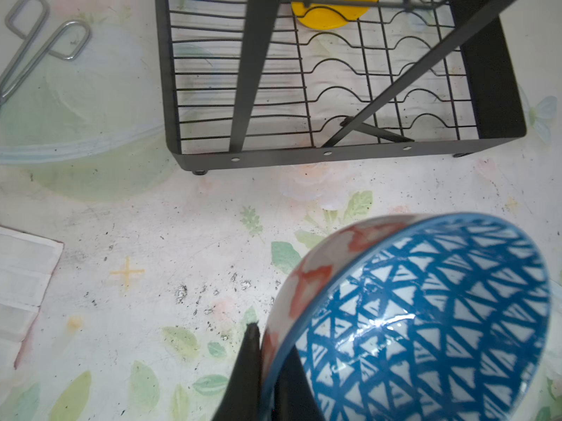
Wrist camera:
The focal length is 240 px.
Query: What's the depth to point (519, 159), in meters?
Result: about 0.392 meters
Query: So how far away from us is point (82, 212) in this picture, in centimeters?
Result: about 23.6 centimeters
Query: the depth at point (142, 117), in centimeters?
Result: about 25.9 centimeters
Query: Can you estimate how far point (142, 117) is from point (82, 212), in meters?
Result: about 0.115 meters
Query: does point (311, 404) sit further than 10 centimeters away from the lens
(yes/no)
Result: no
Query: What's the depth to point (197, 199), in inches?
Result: about 10.5 inches
